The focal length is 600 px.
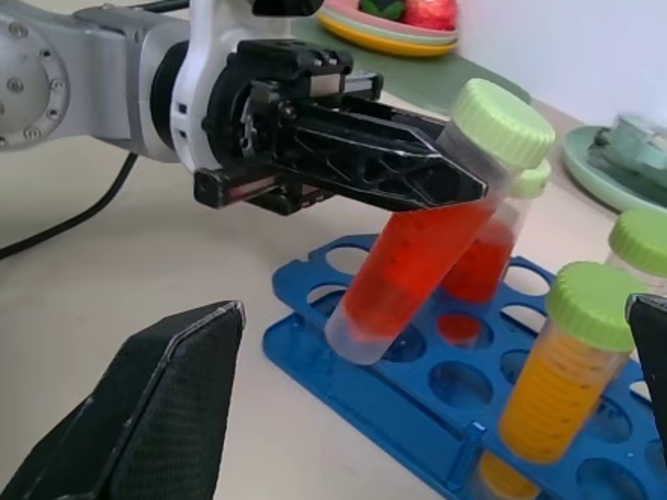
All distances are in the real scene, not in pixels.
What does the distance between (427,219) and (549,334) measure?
55mm

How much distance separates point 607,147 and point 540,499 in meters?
0.427

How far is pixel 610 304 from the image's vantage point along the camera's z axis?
0.569 ft

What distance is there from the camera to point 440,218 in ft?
0.656

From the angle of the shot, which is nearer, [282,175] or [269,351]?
[282,175]

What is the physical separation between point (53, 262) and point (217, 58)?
180 millimetres

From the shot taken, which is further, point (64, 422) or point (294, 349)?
point (294, 349)

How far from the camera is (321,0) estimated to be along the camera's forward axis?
0.241 m

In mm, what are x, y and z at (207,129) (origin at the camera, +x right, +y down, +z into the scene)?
(-46, -44, 228)

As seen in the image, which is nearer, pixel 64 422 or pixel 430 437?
pixel 64 422

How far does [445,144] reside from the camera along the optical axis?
7.41 inches

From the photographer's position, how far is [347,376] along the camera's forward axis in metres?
0.260

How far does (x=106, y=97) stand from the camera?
0.858ft

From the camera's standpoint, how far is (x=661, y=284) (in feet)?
0.717

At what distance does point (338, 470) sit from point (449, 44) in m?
0.641

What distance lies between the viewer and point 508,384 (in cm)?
24.6

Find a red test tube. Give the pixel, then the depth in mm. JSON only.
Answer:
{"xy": [415, 257], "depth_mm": 212}

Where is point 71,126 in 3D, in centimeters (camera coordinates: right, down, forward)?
(-11.1, -5.2, 26.5)
